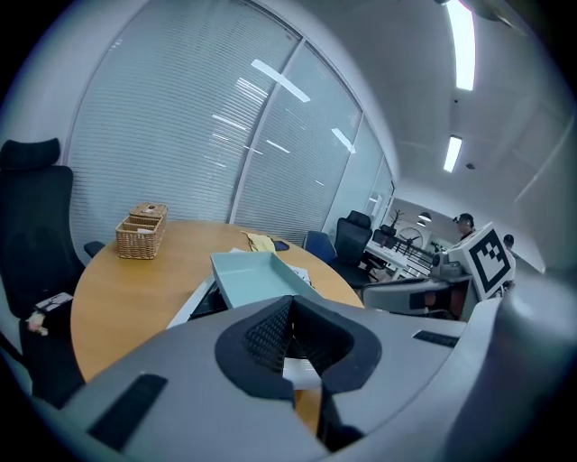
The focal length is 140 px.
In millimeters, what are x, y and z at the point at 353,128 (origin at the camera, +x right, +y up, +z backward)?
(719, 1143, -1238)

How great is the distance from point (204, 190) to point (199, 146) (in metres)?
0.252

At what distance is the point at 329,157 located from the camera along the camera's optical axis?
3.965 ft

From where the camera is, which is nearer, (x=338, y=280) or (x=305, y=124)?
(x=338, y=280)

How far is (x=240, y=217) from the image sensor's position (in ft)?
3.048

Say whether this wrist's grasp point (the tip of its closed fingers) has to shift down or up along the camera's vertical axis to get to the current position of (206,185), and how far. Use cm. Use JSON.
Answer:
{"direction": "up", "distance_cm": 31.6}

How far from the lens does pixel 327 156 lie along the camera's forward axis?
3.893ft

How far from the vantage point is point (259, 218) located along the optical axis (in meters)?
1.034

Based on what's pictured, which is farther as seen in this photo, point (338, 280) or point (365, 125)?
point (365, 125)

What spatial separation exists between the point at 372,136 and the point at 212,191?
2.113 m

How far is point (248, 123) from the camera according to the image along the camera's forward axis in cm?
68.5

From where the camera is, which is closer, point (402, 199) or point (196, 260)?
point (196, 260)

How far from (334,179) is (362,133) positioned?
77.3 centimetres

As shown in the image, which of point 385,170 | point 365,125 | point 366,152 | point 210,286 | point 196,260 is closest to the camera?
point 210,286

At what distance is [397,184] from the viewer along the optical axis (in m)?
2.966

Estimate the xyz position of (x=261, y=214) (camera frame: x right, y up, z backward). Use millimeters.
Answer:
(-216, 121, -1029)

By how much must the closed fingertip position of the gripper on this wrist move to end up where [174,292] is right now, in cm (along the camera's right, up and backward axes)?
(-28.7, -9.9, -14.3)

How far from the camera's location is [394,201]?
323.7 centimetres

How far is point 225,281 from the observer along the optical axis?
0.242 meters

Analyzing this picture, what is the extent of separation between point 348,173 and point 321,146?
1.944 feet

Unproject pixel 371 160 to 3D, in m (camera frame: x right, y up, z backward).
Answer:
(1.230, 1.051, -1.732)

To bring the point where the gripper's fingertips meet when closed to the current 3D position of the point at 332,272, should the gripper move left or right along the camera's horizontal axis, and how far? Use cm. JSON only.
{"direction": "right", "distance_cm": 20.9}

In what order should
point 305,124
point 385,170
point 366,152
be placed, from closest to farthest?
point 305,124 → point 366,152 → point 385,170

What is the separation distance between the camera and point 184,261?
37.3cm

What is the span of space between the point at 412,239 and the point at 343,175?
123.01 inches

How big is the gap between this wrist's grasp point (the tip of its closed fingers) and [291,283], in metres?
0.186

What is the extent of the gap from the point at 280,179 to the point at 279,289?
2.924 feet
